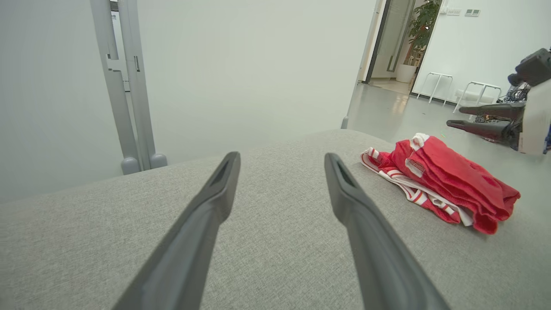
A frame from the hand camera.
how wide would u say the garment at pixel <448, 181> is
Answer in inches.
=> approximately 4.0 inches
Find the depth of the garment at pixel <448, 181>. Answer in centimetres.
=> approximately 29.0 centimetres
